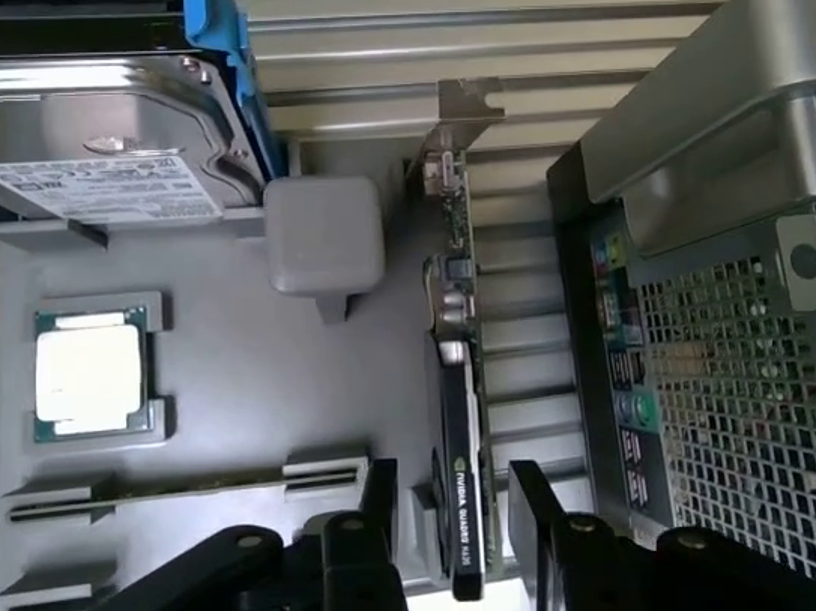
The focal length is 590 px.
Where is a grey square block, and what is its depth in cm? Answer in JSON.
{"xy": [323, 221], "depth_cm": 14.2}
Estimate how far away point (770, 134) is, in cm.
15.5
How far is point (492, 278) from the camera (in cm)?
29.5
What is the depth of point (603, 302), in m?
0.271
